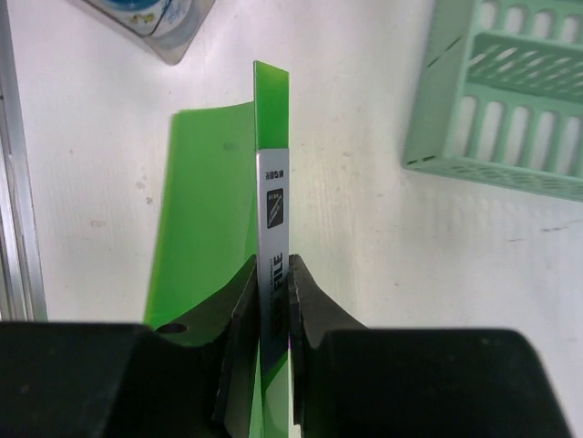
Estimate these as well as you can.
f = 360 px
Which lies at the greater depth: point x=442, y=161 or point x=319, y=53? point x=319, y=53
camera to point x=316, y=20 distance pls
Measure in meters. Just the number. 0.305
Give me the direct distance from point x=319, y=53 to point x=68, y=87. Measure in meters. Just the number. 0.222
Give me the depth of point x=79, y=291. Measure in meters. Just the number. 0.327
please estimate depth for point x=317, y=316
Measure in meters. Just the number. 0.085
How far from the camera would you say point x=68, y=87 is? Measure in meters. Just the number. 0.311
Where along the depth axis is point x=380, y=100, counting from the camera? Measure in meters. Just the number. 0.310
